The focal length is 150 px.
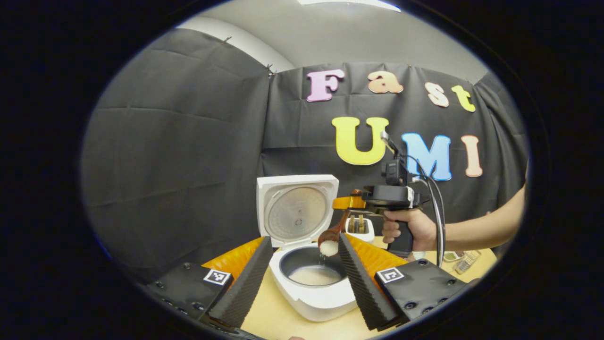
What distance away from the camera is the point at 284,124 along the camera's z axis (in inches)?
40.67

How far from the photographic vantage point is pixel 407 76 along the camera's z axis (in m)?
0.681

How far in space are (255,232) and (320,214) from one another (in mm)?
695

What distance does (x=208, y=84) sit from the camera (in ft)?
2.039

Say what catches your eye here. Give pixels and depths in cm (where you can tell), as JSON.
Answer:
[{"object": "lid", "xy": [296, 209], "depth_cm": 44.1}, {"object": "rice cooker", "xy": [312, 278], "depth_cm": 41.7}, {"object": "wooden spoon", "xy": [332, 234]}]

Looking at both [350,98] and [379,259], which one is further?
[350,98]

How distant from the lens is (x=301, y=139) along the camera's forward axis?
0.988 metres

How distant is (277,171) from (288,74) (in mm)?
963

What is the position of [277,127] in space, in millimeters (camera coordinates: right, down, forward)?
(-181, -365, 1043)

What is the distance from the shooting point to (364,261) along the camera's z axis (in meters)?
0.087

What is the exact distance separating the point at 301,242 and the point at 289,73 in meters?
1.382

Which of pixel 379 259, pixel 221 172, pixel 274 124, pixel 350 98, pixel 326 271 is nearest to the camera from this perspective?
pixel 379 259

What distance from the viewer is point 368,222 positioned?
25.76 inches

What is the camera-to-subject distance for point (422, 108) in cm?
66.9

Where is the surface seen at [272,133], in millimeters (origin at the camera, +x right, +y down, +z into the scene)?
(-219, -318, 1049)

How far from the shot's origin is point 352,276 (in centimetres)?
8.4

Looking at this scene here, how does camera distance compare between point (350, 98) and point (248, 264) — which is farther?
point (350, 98)

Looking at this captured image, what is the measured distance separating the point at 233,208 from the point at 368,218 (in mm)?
842
